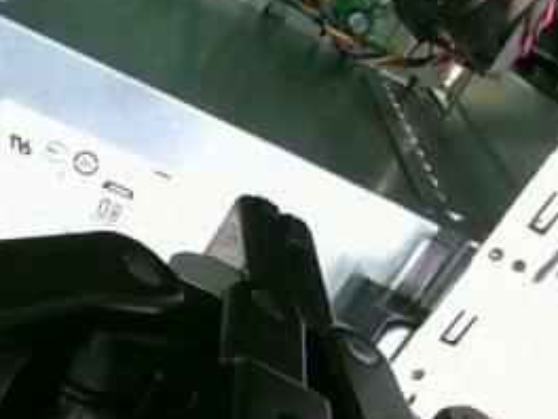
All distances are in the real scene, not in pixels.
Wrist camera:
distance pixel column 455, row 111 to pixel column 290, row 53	0.063 metres
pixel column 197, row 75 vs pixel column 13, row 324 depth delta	0.142 metres
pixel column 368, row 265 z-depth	0.231 metres
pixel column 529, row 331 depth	0.434 metres
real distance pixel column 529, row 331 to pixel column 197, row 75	0.268 metres
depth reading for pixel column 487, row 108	0.286 metres
